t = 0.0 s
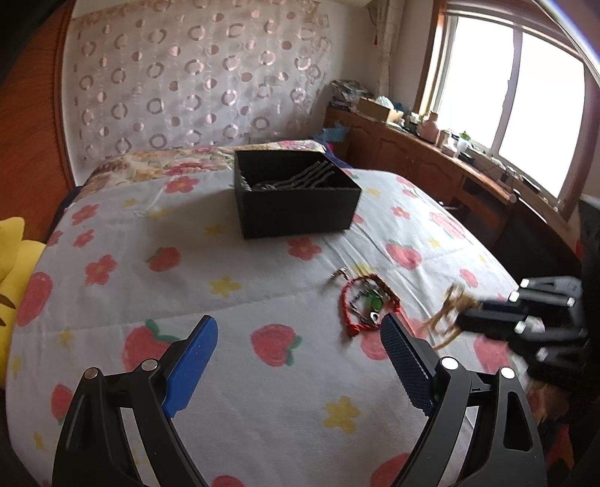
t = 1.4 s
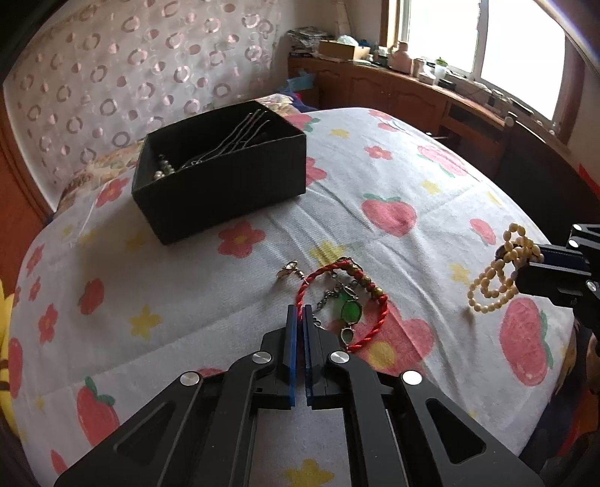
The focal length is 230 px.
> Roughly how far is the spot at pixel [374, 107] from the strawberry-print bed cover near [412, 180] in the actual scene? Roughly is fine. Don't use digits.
one hundred thirty-nine centimetres
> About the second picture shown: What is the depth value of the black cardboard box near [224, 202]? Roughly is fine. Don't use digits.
sixteen centimetres
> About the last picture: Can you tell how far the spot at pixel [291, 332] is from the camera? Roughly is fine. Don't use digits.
ten centimetres
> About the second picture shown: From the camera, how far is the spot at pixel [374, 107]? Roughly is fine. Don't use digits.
one hundred twenty-three centimetres
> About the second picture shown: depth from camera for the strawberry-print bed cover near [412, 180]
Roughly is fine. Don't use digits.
twenty-one centimetres
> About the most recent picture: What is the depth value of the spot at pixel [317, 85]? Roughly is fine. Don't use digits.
one hundred forty-nine centimetres
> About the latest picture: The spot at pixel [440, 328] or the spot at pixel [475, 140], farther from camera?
the spot at pixel [475, 140]
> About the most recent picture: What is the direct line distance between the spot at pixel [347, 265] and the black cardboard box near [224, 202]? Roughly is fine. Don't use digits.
ten centimetres
